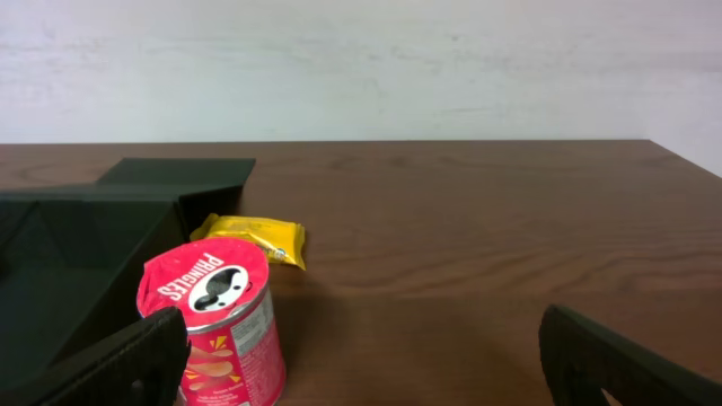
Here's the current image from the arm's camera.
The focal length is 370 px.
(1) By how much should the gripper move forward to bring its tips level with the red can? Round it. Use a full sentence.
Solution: Along where the gripper points, the separation between its tips and the red can is 9 cm.
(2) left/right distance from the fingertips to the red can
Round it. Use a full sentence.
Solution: Compared with the fingertips, the red can sits off to the side by 8 cm left.
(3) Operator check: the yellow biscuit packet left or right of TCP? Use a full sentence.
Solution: In the photo, the yellow biscuit packet is found to the left of the gripper.
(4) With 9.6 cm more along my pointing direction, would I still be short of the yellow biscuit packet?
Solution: yep
